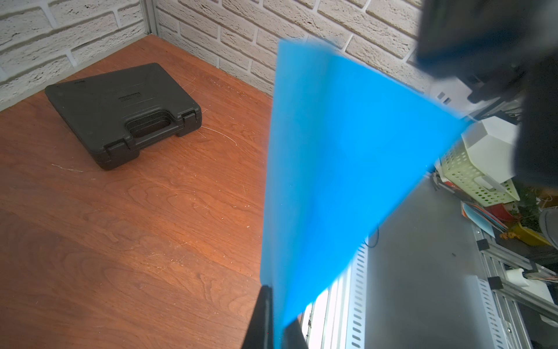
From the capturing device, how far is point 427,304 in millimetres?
466

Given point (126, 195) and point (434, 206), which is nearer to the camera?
point (126, 195)

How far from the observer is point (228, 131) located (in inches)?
21.33

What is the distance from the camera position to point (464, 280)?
53.6 centimetres

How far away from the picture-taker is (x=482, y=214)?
65.4 cm

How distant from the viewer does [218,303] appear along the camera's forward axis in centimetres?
34.3

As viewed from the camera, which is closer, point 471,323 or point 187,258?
point 187,258

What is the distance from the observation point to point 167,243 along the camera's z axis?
364 millimetres

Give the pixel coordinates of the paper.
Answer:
[331, 166]

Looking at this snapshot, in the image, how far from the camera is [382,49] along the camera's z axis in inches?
20.58

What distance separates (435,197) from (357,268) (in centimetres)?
43.8

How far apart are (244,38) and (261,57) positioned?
0.230ft

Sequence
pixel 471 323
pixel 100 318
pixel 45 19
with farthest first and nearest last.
pixel 471 323, pixel 45 19, pixel 100 318

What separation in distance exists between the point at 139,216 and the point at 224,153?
0.727 feet

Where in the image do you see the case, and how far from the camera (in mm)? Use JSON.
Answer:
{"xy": [120, 111], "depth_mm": 402}

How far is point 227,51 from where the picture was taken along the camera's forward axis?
66.7cm

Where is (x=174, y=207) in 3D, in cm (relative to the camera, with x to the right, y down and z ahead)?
(-20.4, 5.2, 39.9)

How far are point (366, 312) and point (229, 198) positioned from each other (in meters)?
0.373

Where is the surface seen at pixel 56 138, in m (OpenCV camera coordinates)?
(-0.436, -0.079, 0.392)
